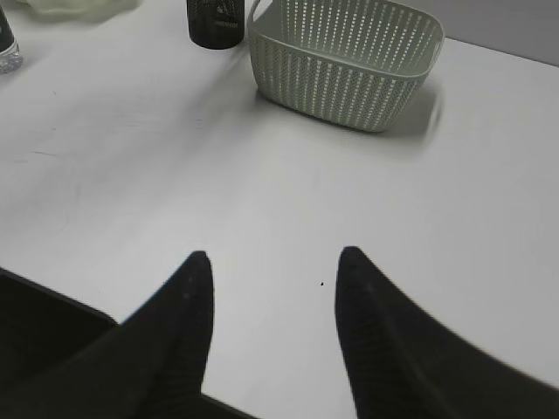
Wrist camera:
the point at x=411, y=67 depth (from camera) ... 53.4 cm.
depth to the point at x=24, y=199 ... 40.6 cm.
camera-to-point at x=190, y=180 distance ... 43.4 cm.
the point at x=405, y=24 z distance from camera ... 52.3 cm.
